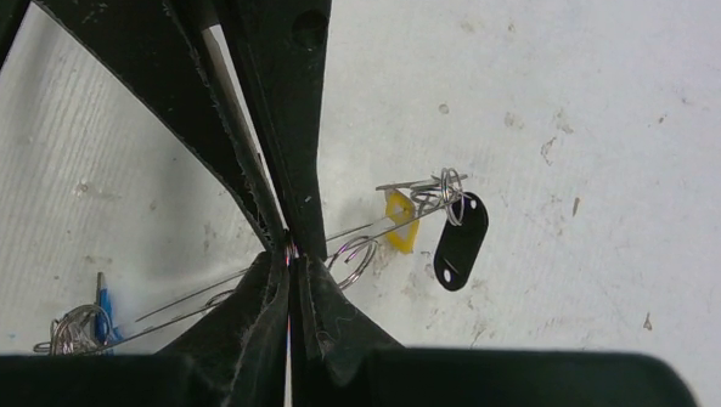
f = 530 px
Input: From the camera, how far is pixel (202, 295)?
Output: 27.2 centimeters
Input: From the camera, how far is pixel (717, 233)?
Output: 40.0 centimeters
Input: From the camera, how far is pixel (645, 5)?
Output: 39.9 centimeters
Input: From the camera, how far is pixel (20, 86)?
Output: 25.1 centimeters
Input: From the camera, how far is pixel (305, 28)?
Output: 10.4 centimeters
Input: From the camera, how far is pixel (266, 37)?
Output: 10.1 centimeters
